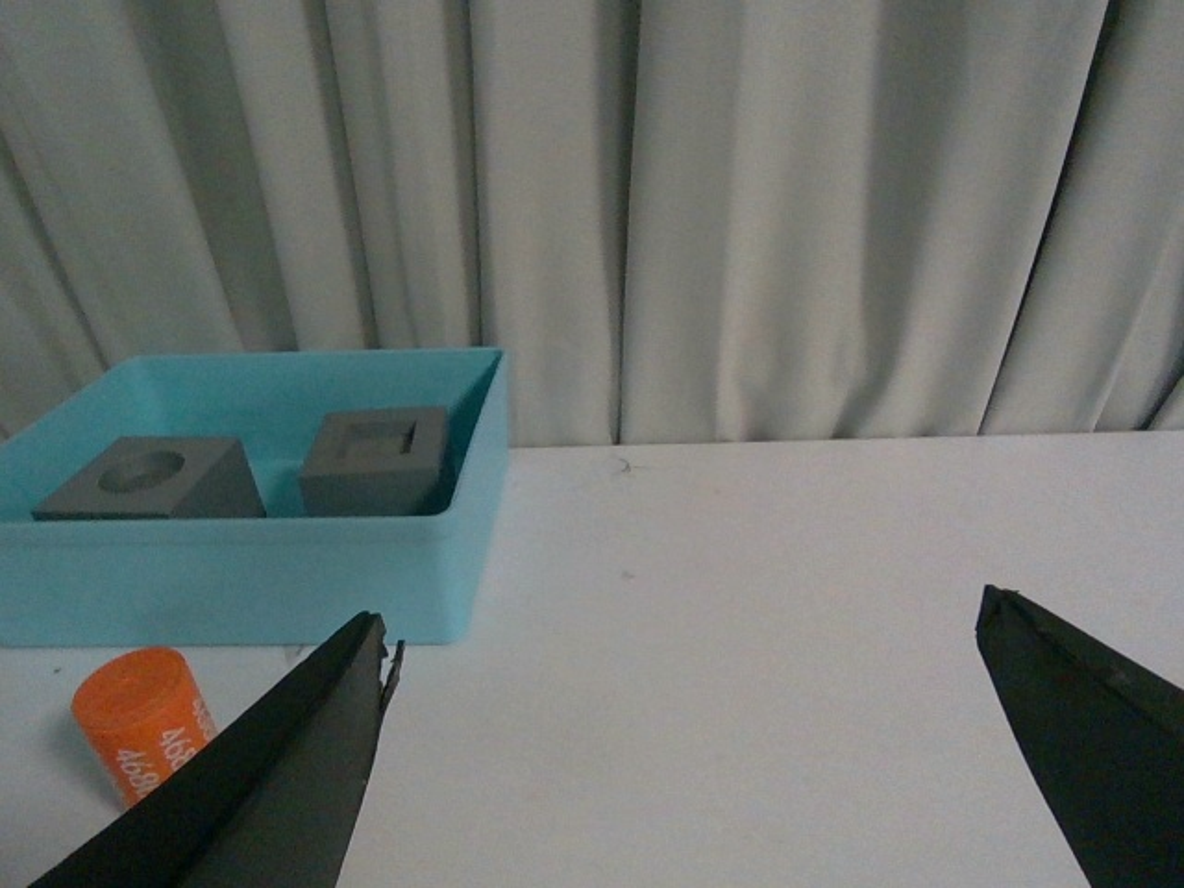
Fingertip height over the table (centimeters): 27
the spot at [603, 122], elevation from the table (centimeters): 27
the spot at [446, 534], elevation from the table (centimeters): 9
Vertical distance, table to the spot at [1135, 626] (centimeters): 0
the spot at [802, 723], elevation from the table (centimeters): 0
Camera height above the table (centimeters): 34
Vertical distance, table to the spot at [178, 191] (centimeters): 24
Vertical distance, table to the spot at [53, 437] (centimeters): 9
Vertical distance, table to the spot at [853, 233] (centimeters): 19
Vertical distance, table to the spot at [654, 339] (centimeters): 11
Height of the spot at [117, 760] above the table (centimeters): 5
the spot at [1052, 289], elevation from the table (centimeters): 14
